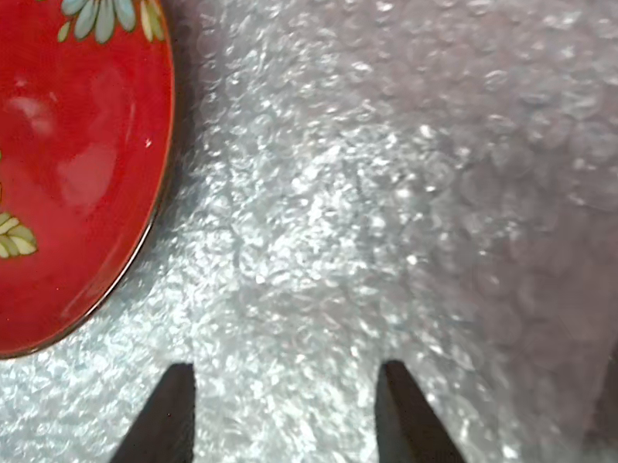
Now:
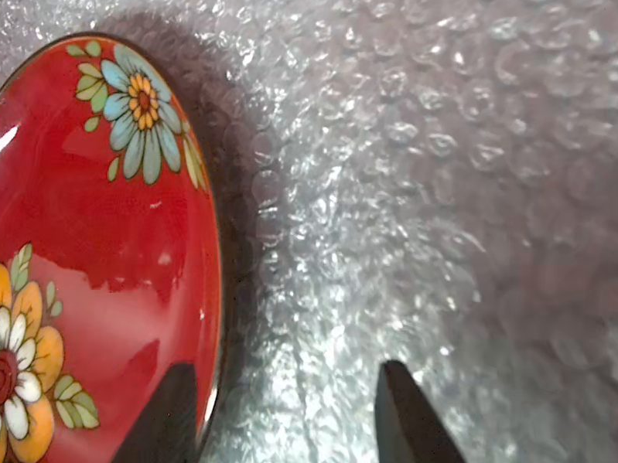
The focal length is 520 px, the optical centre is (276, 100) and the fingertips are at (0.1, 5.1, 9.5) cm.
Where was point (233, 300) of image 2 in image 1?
[174, 135]
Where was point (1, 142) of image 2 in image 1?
out of view
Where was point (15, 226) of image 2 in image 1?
out of view
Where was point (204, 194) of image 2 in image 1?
[159, 45]
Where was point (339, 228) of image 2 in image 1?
[267, 71]
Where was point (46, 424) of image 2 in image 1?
out of view
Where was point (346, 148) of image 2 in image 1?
[276, 7]
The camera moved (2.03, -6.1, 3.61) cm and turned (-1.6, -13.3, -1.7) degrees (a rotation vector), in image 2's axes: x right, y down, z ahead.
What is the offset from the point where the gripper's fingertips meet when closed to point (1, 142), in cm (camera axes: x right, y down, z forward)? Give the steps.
In image 1: out of view, so can't triangulate
Estimated depth: about 21.6 cm
Right of the camera: about -11.5 cm
Down from the camera: about 1.6 cm
Offset = (right, down, depth) - fingertips = (-11.5, 1.6, 21.6) - (0.1, 5.1, 9.5) = (-11.6, -3.5, 12.1) cm
Would closing now pinch that exact spot? no
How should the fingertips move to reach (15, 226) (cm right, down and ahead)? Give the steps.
In image 1: out of view, so can't triangulate
Estimated depth: about 21.4 cm
Right of the camera: about -10.8 cm
Down from the camera: about 4.9 cm
Offset = (right, down, depth) - fingertips = (-10.8, 4.9, 21.4) - (0.1, 5.1, 9.5) = (-10.9, -0.2, 11.9) cm
Would closing now pinch that exact spot? no
